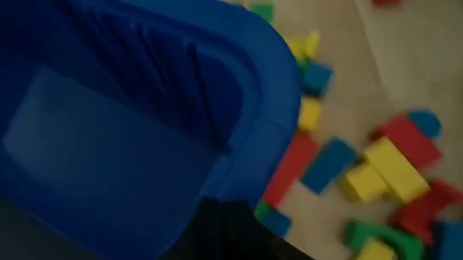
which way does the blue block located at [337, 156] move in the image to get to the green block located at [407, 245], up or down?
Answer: down
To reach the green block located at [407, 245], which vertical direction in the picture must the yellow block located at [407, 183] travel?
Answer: down
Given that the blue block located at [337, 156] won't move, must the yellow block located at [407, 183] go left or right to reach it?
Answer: left
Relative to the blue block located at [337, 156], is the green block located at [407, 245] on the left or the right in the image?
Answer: right
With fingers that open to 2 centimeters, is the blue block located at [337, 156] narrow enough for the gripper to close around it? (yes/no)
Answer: No
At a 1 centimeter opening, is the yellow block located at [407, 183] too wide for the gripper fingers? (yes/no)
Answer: Yes
